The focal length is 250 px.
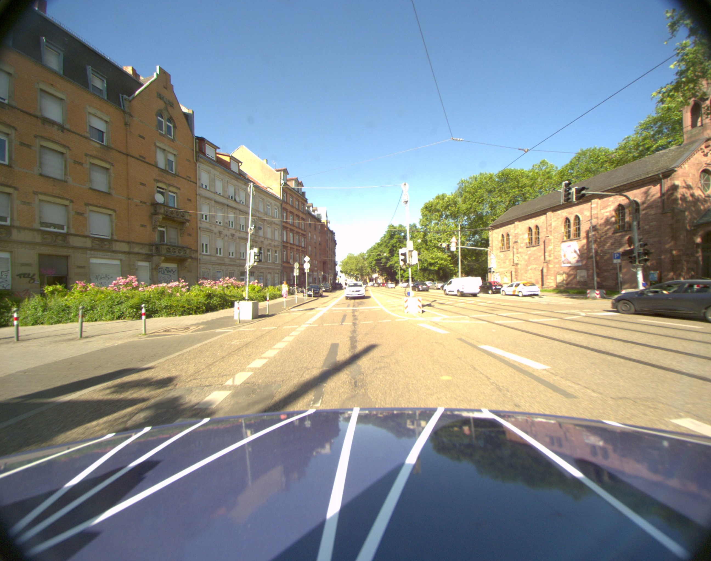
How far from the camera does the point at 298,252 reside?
4559 cm

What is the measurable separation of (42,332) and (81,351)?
4867 mm

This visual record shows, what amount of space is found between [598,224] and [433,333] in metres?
26.6

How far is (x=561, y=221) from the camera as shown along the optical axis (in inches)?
1075

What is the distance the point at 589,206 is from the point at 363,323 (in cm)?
2790

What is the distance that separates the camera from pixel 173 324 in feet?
33.1

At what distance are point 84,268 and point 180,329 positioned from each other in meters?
14.7

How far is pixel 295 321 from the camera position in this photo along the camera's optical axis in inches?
428

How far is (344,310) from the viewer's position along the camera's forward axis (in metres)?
14.9

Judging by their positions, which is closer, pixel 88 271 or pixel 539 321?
pixel 539 321

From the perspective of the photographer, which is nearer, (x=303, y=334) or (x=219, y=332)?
(x=303, y=334)

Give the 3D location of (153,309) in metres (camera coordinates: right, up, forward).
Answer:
(-8.89, -1.14, 10.91)

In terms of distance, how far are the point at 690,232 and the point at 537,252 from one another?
11662 mm

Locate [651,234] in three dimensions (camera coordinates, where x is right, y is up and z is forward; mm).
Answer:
(23730, 3919, 20089)

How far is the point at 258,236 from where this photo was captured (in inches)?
1349

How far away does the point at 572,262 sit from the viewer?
26.3m

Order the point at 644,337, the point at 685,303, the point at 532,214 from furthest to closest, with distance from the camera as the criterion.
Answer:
1. the point at 532,214
2. the point at 685,303
3. the point at 644,337

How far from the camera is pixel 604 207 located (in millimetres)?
23440

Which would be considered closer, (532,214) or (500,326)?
(500,326)

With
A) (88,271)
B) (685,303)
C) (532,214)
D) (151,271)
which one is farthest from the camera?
(532,214)

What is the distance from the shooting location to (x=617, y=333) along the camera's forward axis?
8029mm

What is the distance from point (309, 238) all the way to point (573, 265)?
133 ft

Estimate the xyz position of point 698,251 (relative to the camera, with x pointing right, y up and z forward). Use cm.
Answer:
(2642, 243, 1929)
